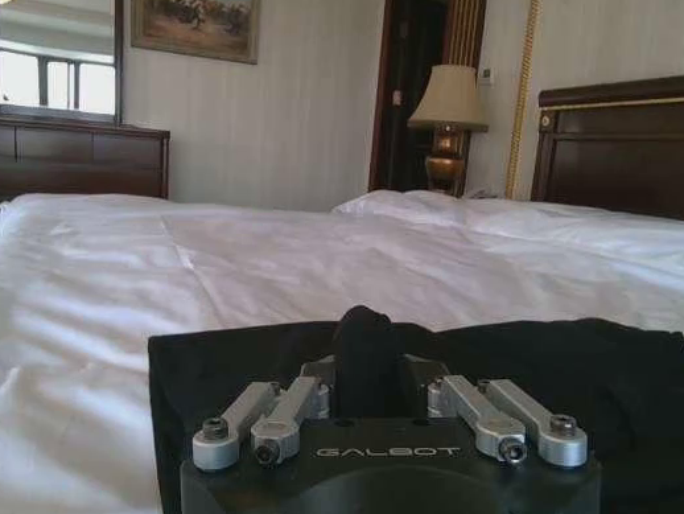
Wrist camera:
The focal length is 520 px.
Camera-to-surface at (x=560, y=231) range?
1.20 m
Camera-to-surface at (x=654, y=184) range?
2.00 m
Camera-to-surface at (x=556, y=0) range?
2.43 m
